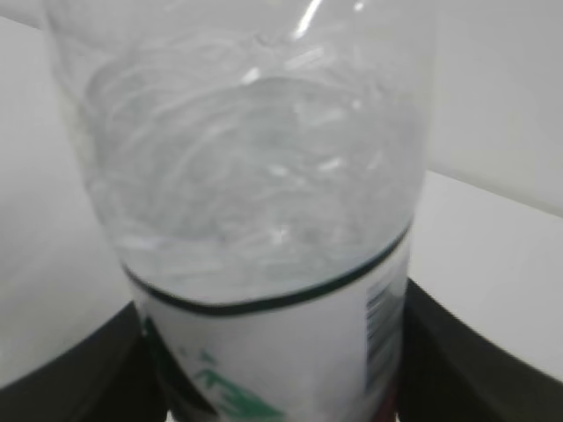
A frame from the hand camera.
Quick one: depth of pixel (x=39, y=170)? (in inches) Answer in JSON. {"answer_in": 15.9}
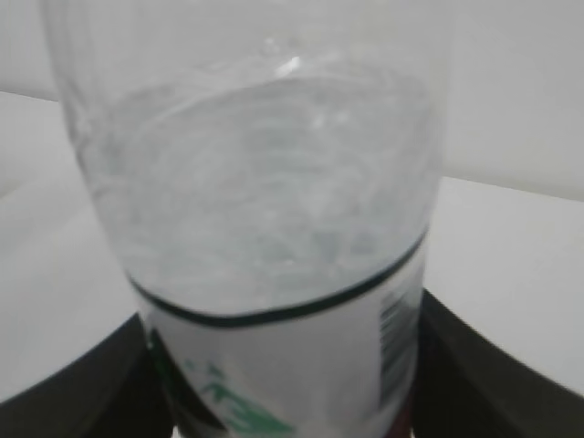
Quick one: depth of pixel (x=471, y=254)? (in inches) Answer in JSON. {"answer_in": 13.0}
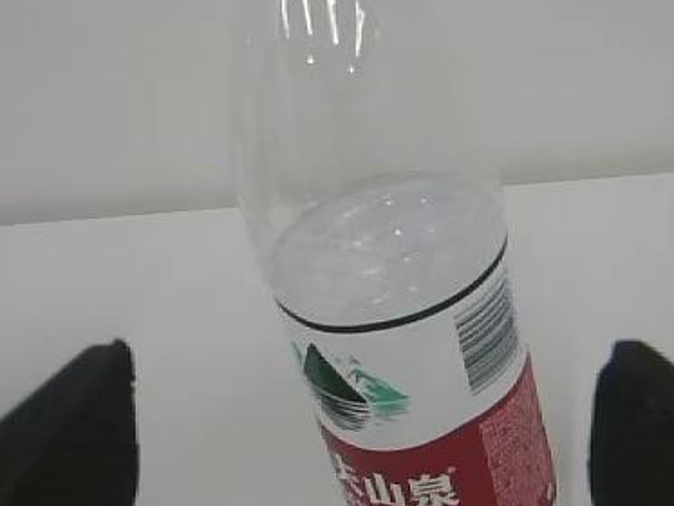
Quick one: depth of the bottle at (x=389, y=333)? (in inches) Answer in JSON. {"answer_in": 8.0}
